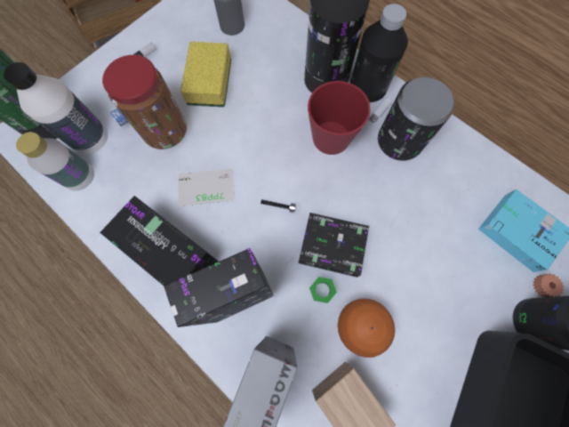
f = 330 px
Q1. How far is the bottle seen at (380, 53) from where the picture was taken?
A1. ~45.5 centimetres

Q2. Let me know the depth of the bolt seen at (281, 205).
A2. ~48.9 centimetres

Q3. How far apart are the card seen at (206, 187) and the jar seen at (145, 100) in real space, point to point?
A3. ~14.8 centimetres

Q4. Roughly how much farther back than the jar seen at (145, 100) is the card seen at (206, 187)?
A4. ~8.9 centimetres

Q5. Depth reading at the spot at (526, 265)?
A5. ~46.8 centimetres

